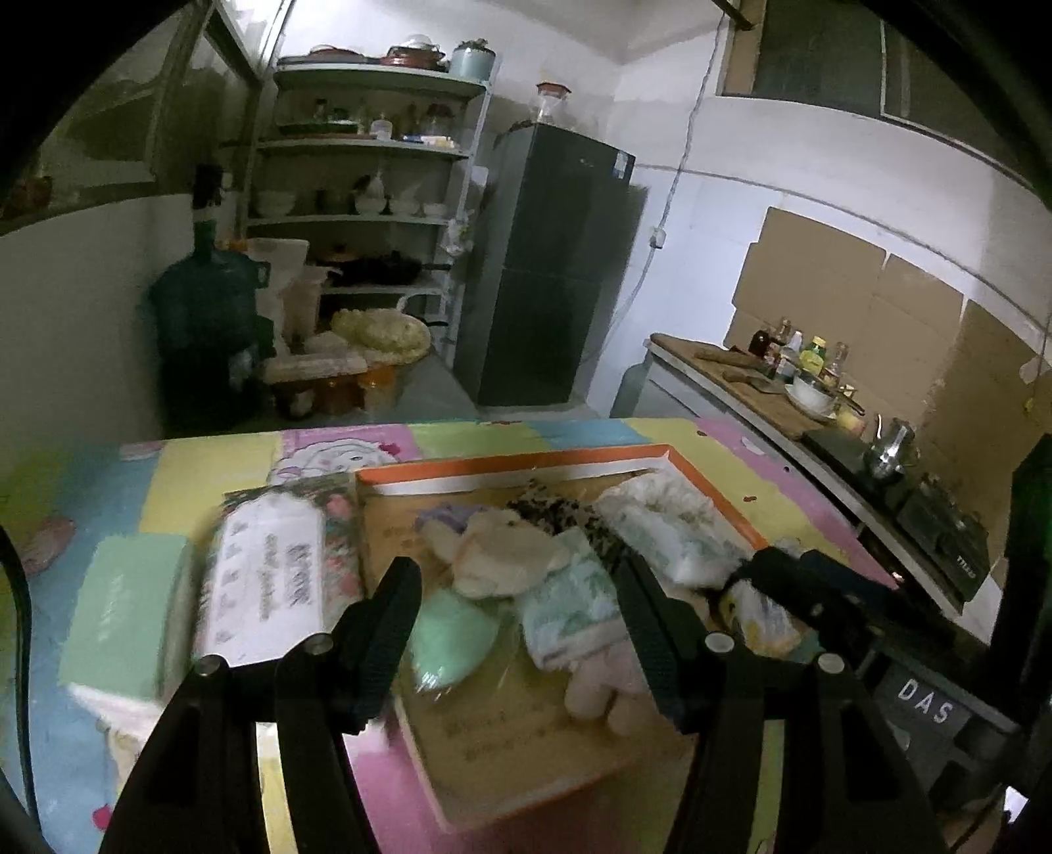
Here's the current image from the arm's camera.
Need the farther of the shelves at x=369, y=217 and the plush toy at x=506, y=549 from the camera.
The shelves is farther.
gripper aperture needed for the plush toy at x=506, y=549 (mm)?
I'd estimate 70 millimeters.
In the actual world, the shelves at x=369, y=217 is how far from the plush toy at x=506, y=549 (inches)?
Somewhere around 70.5 inches.
